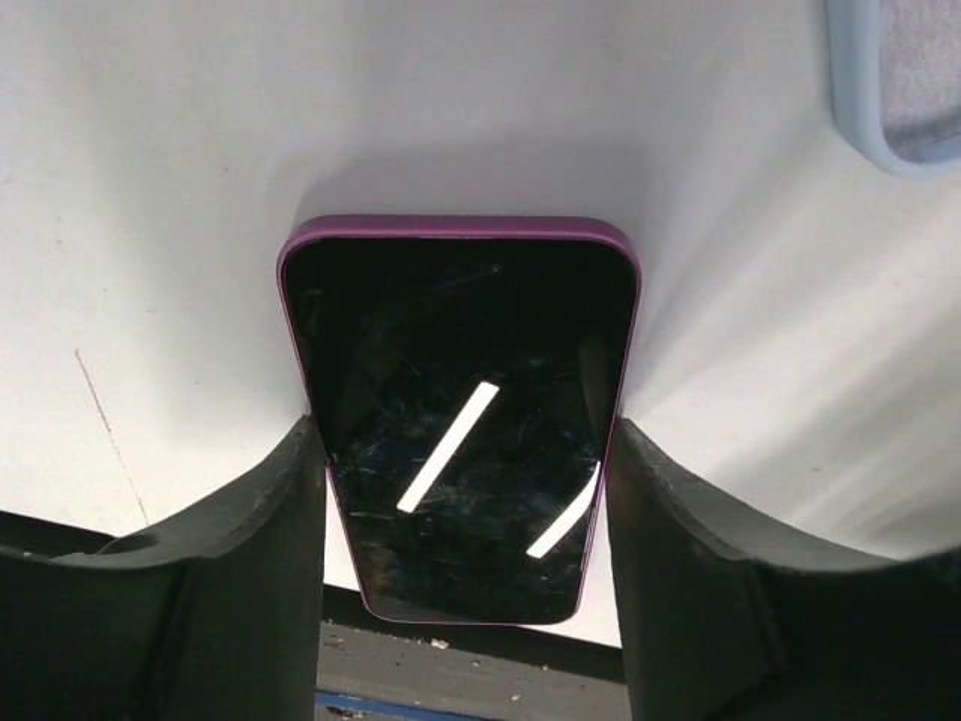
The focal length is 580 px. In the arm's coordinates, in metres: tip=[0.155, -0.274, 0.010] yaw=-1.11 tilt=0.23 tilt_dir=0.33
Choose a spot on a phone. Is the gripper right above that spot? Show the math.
Phone: pixel (452, 377)
Spot straight below the gripper: (475, 427)
Gap right in the image ≈ -0.005 m
Gap up in the image ≈ 0.024 m
Image right, in the arm's axes = (cos(yaw), sin(yaw)) = (cos(-1.11), sin(-1.11)) = (0.445, -0.896)
Image up, in the arm's axes = (-sin(yaw), cos(yaw)) = (0.896, 0.445)
Move = gap right · image right + gap up · image up = -0.005 · (0.445, -0.896) + 0.024 · (0.896, 0.445) = (0.019, 0.015) m
New position = tip + move = (0.155, -0.274) + (0.019, 0.015) = (0.174, -0.259) m
Distance to move = √(0.019² + 0.015²) = 0.024 m
Lined up (within 0.02 m)? 0.024 ≥ 0.02, so no
